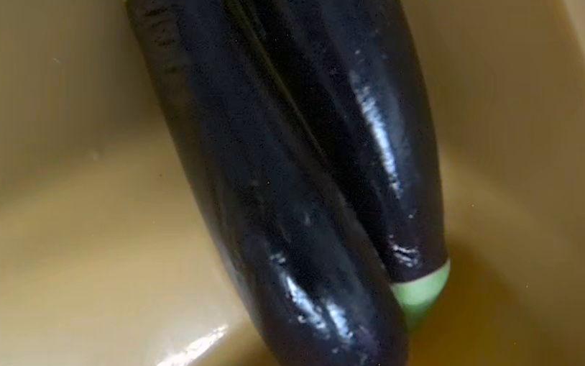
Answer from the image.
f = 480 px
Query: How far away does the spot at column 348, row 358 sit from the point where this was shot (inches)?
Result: Approx. 6 in
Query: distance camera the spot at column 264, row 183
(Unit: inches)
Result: Approx. 5 in
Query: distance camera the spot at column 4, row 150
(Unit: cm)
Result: Approx. 13 cm
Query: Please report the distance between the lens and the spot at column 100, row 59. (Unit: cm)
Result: Approx. 14 cm
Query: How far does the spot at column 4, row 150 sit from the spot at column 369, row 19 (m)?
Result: Approx. 0.11 m
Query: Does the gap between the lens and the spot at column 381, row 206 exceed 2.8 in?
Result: Yes
